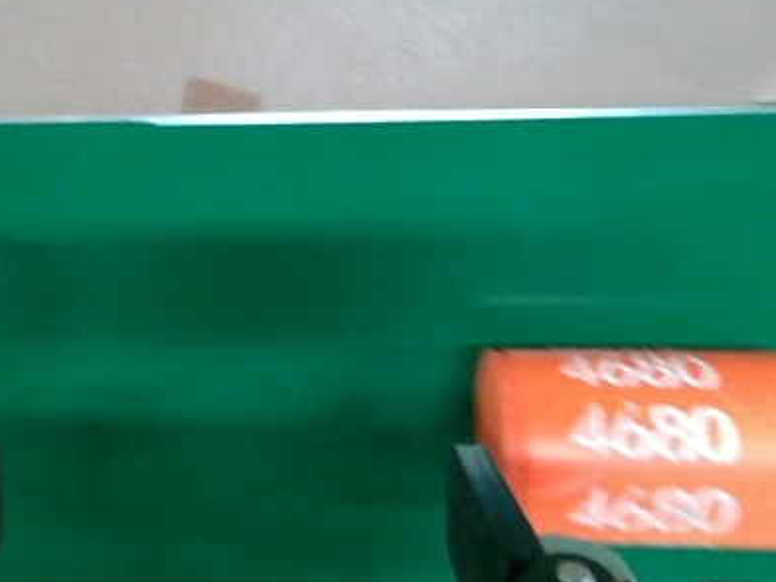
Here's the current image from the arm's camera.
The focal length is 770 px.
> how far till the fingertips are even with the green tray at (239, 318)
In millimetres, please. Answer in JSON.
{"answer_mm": 56}
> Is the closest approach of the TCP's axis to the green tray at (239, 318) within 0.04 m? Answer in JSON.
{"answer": true}
